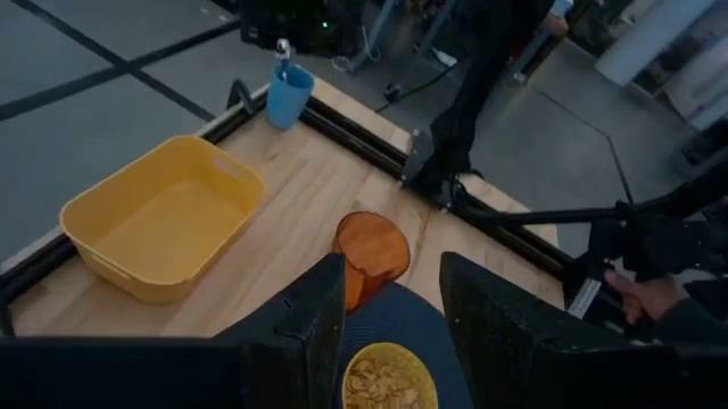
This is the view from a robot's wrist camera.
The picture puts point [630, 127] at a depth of 5.12 meters.
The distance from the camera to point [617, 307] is 0.79 meters.
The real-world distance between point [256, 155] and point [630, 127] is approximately 6.03 meters.
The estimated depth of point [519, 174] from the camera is 2.92 meters.
